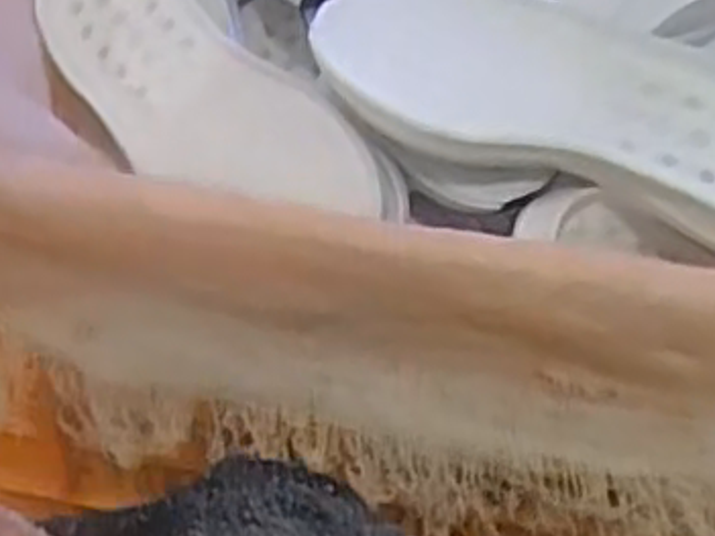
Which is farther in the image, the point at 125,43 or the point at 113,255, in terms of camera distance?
the point at 125,43

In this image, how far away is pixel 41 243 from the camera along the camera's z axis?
0.618 m

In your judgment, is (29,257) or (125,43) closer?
(29,257)

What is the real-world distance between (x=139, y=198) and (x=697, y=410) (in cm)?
30.3

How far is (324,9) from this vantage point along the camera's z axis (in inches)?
26.73

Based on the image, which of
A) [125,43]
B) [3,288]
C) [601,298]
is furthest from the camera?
[125,43]

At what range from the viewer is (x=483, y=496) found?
0.635 m

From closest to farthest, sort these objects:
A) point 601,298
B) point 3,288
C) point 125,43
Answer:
1. point 601,298
2. point 3,288
3. point 125,43

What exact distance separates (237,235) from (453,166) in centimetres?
12.9

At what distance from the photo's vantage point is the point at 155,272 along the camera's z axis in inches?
24.60

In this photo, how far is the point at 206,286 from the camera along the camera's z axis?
0.629m

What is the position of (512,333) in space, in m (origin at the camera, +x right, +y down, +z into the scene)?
(0.075, 0.032, 0.606)

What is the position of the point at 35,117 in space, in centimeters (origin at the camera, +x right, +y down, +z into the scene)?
(-17.0, -8.0, 65.0)

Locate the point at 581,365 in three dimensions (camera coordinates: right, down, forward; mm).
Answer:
(112, 49, 623)

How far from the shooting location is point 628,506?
0.608m

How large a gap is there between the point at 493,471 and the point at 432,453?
32 millimetres

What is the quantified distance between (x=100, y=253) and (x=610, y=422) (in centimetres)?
27.9

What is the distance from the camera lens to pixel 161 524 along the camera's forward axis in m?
0.376

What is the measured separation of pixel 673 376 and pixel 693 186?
0.307 feet

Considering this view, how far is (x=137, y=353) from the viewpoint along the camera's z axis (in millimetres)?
708

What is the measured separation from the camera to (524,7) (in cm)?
69.0

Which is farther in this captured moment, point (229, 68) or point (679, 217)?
point (229, 68)

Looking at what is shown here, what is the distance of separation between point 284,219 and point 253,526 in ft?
0.787
